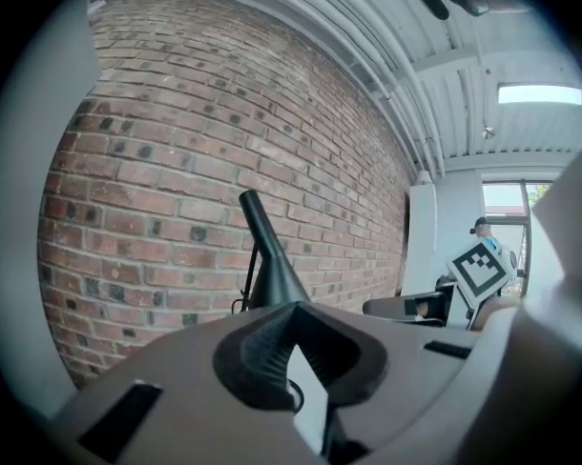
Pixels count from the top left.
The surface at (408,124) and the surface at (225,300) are 2.346 m apart.
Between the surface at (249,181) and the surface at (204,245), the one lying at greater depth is the surface at (249,181).
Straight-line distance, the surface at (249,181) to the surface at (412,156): 2.505 m.
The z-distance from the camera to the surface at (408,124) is 1.194 m.
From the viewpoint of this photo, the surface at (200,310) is 0.326 m away.
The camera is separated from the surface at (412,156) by 1.629 m.
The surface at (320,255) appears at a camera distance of 0.569 m.
